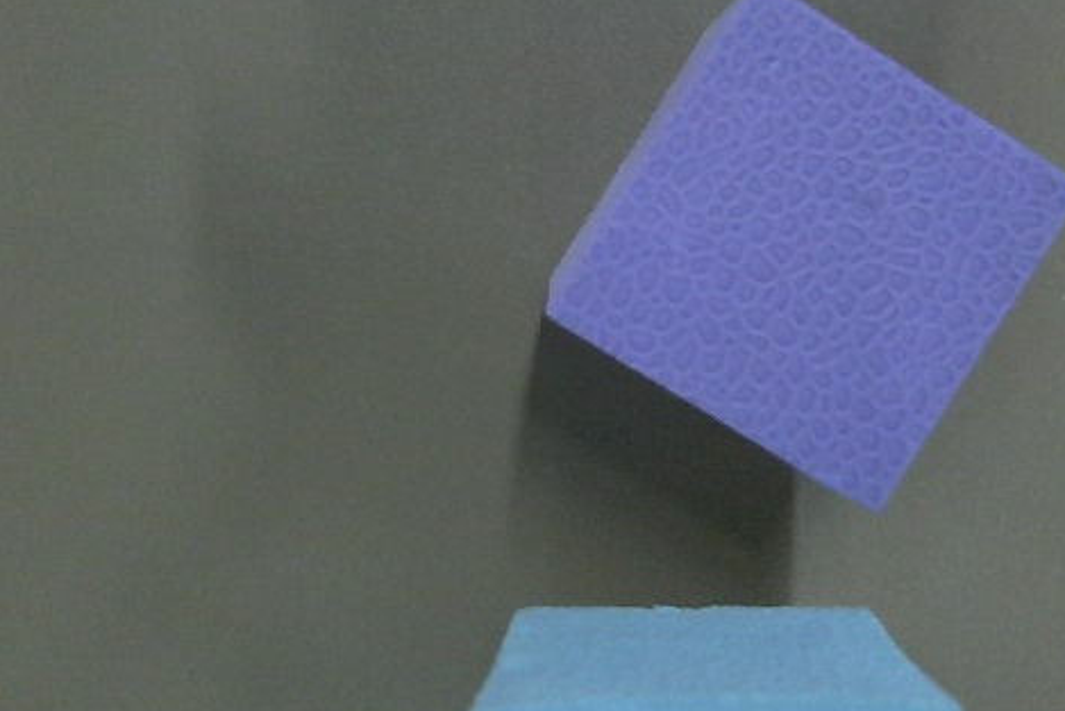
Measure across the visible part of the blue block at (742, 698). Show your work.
Physical span ≈ 5.7 cm
Endpoints: (475, 698), (952, 698)
Span in pixels = 952 - 475 = 477 px
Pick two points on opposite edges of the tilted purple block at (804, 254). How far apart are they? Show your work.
Physical span ≈ 6.0 cm
Endpoints: (704, 411), (917, 79)
Span in pixels = √((917 - 704)² + (411 - 79)²) = 394 px
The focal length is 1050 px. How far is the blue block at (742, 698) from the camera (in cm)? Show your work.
Distance = focal length · physical span / span in pixels = 1050 · 5.7 / 477 = 12.5 cm
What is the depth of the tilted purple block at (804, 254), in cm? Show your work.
Distance = focal length · physical span / span in pixels = 1050 · 6.0 / 394 = 16.0 cm
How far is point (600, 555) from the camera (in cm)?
22.3
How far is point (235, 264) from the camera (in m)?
0.214
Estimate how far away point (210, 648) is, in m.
0.220
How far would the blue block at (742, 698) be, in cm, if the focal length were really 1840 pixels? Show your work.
Distance = focal length · physical span / span in pixels = 1840 · 5.7 / 477 = 22.0 cm
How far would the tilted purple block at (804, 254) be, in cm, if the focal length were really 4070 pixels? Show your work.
Distance = focal length · physical span / span in pixels = 4070 · 6.0 / 394 = 62.0 cm
